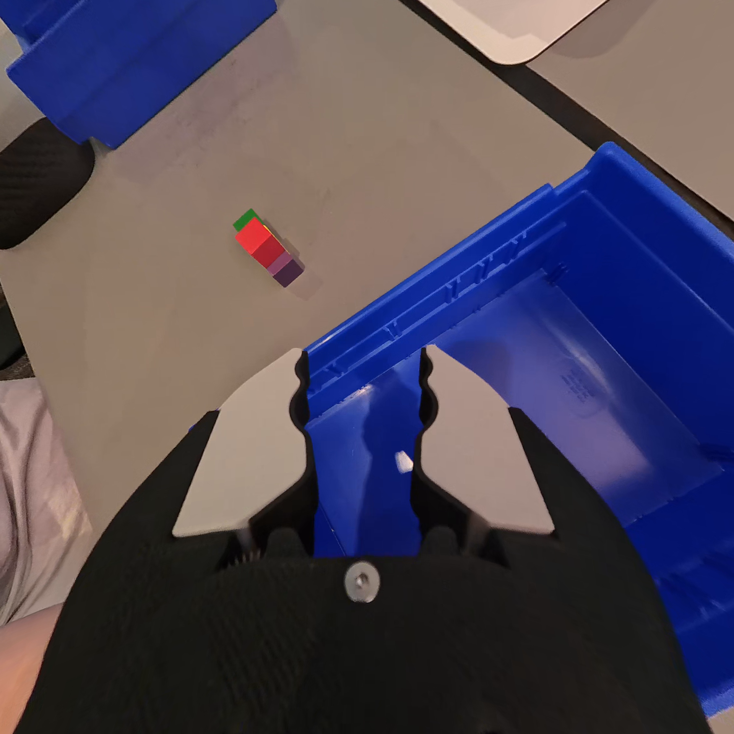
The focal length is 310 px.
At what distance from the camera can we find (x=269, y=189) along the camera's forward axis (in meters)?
0.327

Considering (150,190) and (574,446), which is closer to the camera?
(574,446)

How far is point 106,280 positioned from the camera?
0.356 meters

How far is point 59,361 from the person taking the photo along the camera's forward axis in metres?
0.352

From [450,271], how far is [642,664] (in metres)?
0.167

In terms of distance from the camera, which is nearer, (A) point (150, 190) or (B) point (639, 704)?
(B) point (639, 704)

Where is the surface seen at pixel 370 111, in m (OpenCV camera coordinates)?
(0.003, -0.261, 0.315)

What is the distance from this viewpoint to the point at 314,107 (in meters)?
0.331

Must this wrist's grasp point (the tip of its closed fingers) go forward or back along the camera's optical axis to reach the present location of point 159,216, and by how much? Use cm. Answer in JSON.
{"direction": "forward", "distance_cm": 20.9}

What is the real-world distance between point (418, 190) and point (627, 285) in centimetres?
19.0

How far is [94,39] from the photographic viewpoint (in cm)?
30.2

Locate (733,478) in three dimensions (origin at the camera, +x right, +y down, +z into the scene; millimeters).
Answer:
(231, 70, 194)

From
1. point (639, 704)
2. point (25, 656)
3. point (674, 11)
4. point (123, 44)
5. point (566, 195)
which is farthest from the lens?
point (123, 44)

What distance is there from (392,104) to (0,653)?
556 millimetres

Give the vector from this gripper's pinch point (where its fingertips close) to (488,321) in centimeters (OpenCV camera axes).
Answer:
(10.1, -3.1, 10.8)

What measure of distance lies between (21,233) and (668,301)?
659 millimetres

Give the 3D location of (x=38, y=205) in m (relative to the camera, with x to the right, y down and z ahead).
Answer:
(-0.407, -0.200, 0.382)

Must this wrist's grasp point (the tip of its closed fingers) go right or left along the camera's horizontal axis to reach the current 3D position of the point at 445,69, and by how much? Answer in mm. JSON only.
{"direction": "right", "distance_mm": 78}

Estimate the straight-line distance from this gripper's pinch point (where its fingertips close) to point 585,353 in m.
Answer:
0.190

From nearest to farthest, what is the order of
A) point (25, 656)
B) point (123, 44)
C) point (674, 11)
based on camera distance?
point (25, 656) → point (674, 11) → point (123, 44)

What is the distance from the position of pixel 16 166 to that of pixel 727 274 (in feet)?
2.299

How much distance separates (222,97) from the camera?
364mm

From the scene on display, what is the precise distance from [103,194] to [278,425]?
47.9 cm

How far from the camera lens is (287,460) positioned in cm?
7.6

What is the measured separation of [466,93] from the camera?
0.294m

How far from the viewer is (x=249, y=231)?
10.27 inches

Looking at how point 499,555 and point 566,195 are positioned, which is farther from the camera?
point 566,195
